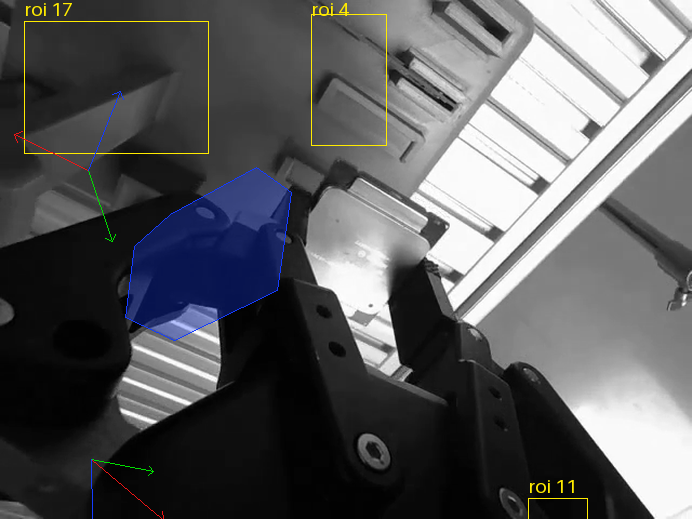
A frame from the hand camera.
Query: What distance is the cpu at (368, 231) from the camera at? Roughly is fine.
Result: Around 5 inches
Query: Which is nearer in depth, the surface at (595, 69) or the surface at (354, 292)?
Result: The surface at (354, 292)
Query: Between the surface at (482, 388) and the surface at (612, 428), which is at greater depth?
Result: The surface at (612, 428)
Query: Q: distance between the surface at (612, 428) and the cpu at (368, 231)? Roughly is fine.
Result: Around 82 inches
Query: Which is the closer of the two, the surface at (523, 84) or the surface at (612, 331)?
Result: The surface at (523, 84)
